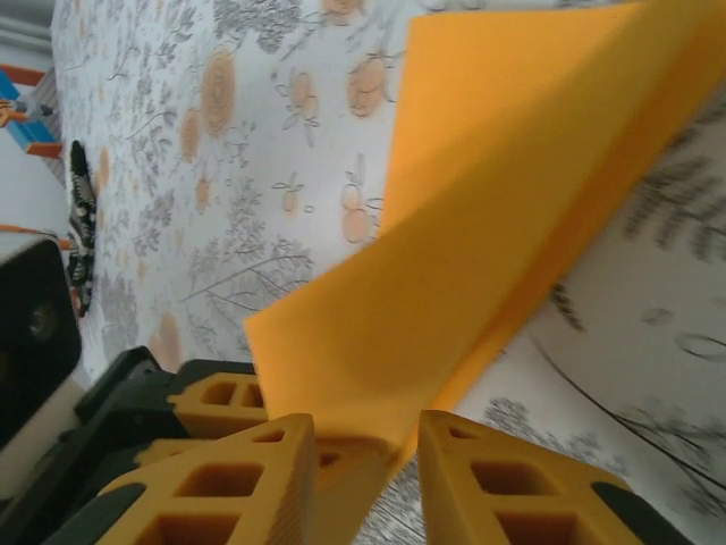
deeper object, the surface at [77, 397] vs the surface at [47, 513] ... surface at [77, 397]
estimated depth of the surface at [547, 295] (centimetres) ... 10.1
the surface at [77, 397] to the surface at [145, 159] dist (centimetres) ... 22.3
